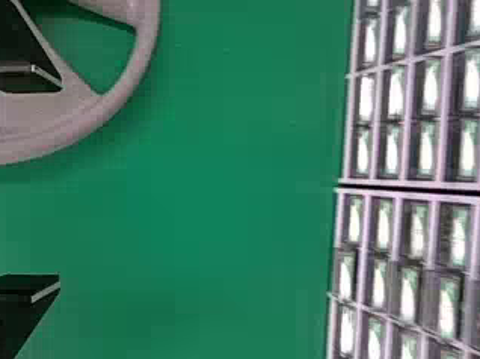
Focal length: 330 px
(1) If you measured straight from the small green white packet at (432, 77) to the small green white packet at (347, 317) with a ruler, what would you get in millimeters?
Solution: Roughly 339mm
